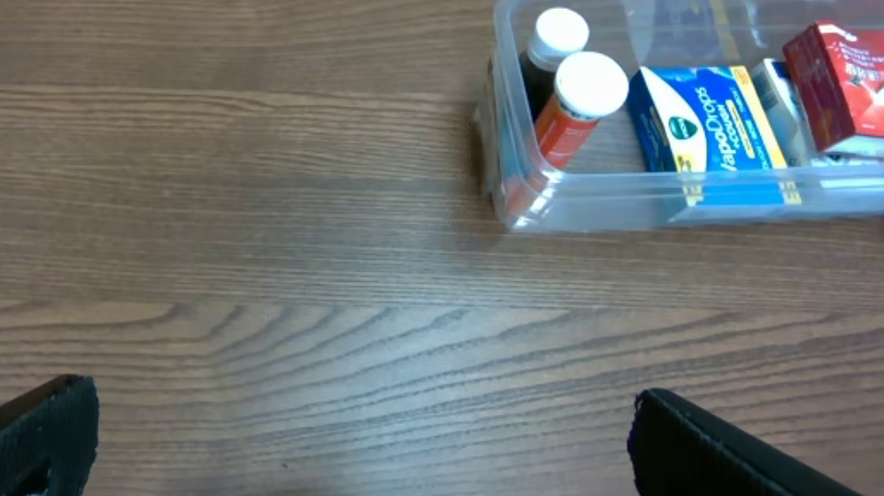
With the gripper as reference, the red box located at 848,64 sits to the right.
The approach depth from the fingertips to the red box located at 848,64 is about 0.288 m.
